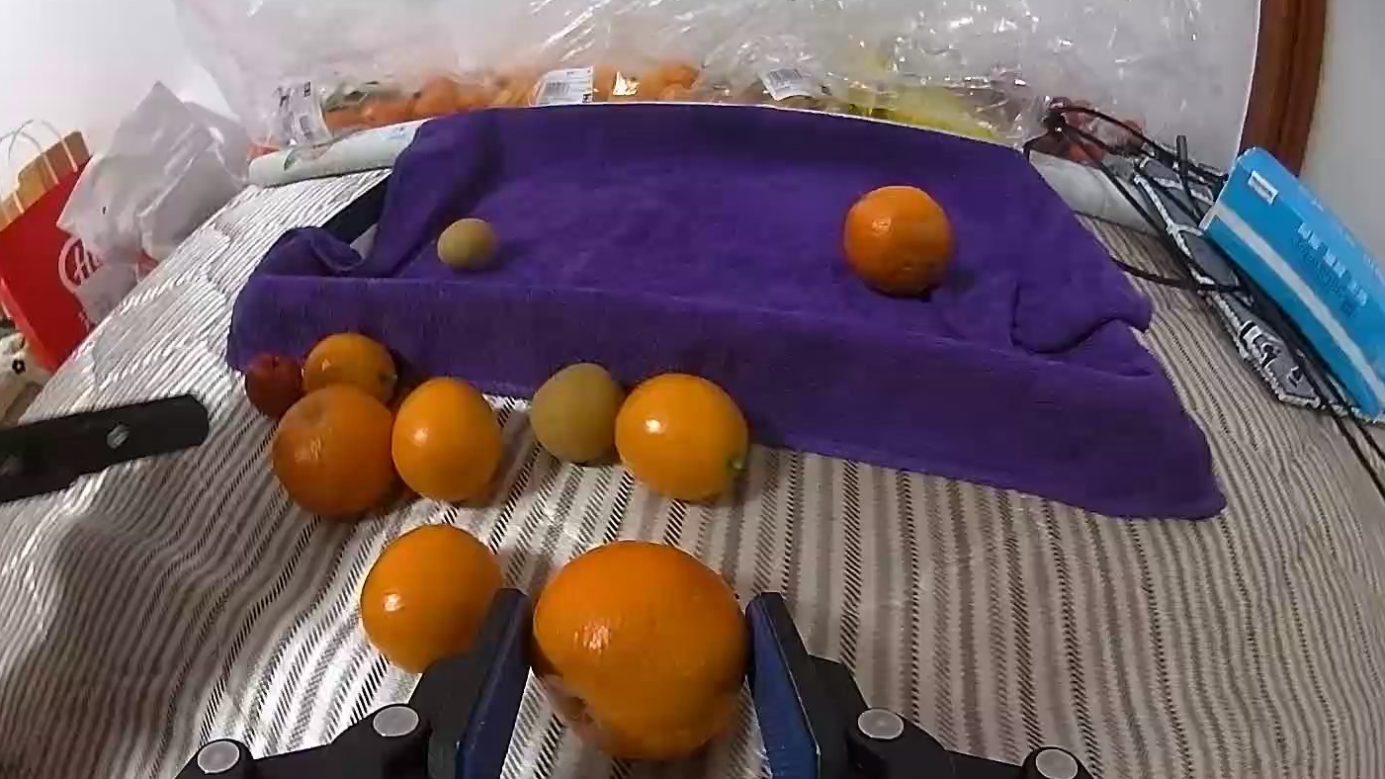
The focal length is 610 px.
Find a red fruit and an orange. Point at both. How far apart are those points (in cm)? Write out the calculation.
Red fruit: at (272, 380), depth ≈ 20.0 cm
Orange: at (640, 638), depth ≈ 9.8 cm
Gap in the image plane ≈ 15.1 cm
Depth gap = 20.0 - 9.8 = 10.2 cm
Distance = √(gap in the image plane² + depth gap²) = √(15.1² + 10.2²) = 18.2 cm
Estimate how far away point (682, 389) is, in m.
0.156
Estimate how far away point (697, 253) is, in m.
0.247
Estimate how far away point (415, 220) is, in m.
0.278
